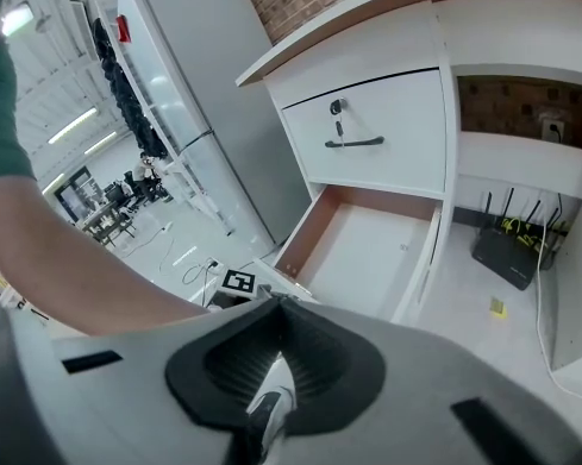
Question: At which pixel can you see the open drawer, and how far away, in millimeters?
Answer: 367,250, 435mm

Question: Which one's further back, point 401,287 or point 375,203?
Answer: Point 375,203

